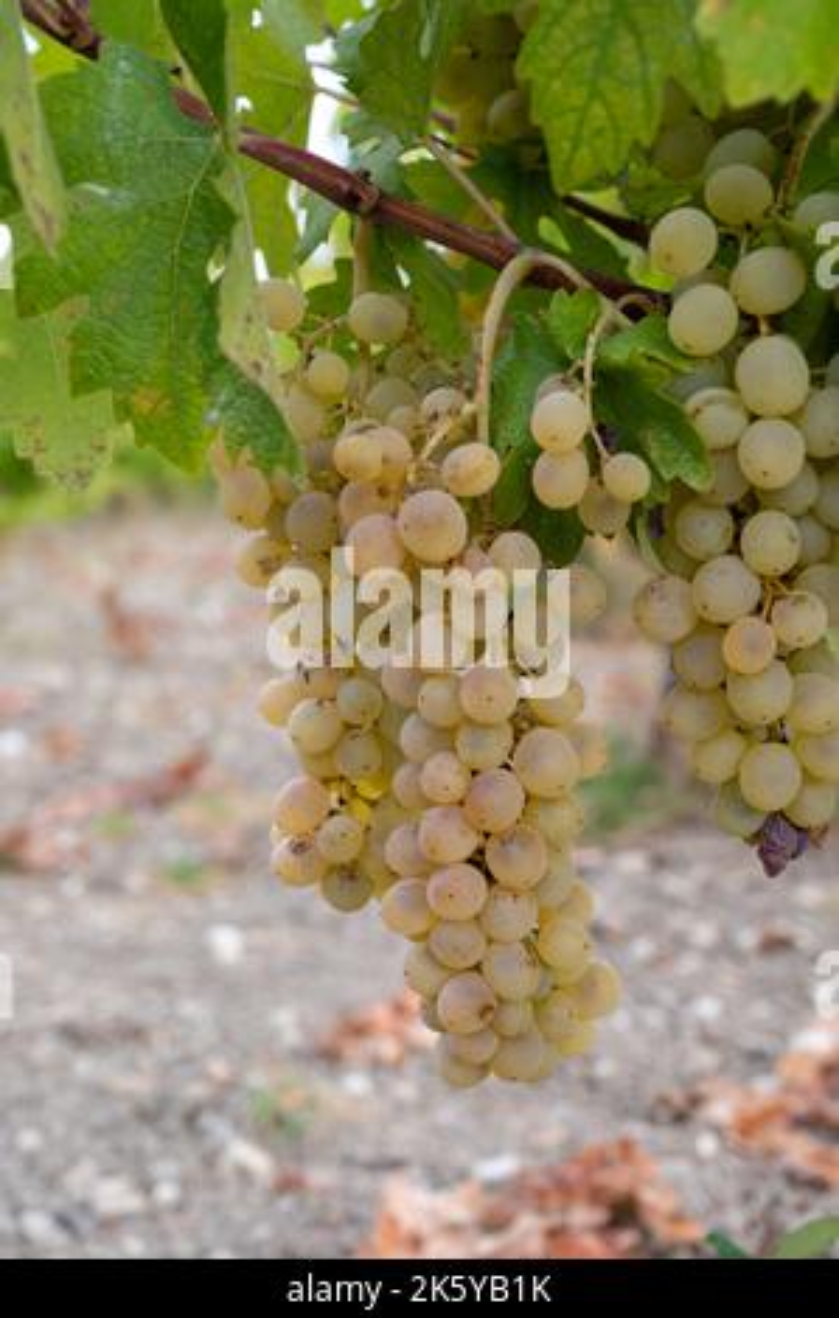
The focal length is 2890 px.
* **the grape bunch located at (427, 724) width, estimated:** 0.080 m.
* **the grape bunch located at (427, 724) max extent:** 0.200 m.
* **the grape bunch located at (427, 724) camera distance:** 0.692 m.
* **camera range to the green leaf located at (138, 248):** 0.694 m.
